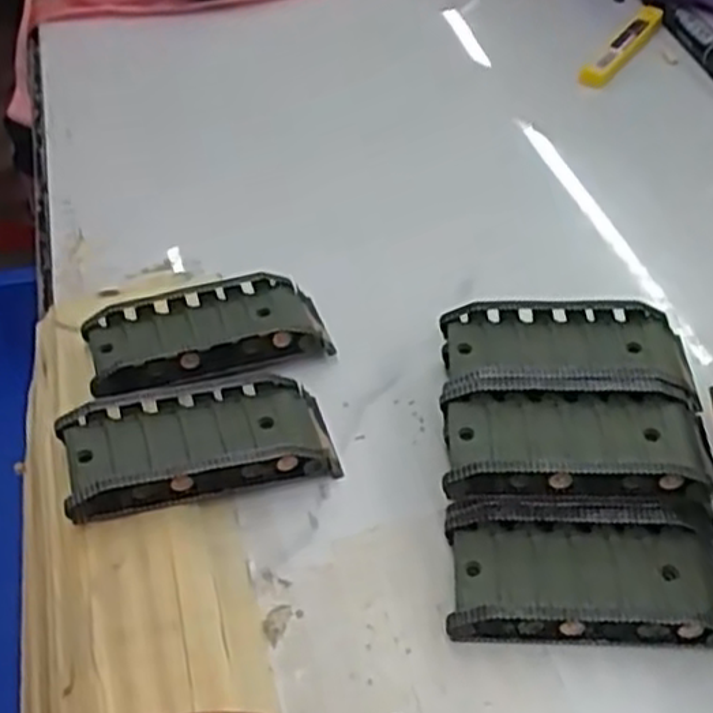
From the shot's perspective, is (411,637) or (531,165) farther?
(531,165)

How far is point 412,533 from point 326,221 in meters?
0.596

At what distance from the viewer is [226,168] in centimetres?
81.4

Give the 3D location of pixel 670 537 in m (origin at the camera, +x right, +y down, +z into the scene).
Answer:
(0.108, 0.063, 0.310)

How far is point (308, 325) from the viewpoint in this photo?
38.1cm

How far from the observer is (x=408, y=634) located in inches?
11.80

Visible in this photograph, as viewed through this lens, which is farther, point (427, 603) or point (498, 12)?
point (498, 12)

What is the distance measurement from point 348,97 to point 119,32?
0.673 ft

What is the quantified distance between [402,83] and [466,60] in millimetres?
56

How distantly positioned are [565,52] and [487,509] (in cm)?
54.7

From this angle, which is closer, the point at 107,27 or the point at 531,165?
the point at 107,27

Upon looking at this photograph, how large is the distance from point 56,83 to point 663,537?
576 mm

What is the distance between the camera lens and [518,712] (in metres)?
0.279

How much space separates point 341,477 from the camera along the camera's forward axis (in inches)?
13.60

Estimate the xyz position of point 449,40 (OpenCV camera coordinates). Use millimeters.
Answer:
(73, -248, 721)

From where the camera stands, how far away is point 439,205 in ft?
2.905

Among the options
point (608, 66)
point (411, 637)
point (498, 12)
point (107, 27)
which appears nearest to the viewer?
point (411, 637)

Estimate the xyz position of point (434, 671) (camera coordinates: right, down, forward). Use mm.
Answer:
(25, 102, 293)

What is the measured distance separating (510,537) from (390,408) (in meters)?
0.082

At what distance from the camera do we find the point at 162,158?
0.799m

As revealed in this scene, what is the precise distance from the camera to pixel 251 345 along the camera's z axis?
0.373 meters

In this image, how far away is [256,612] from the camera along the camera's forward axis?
0.305m

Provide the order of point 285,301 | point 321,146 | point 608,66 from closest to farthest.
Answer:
point 285,301, point 608,66, point 321,146
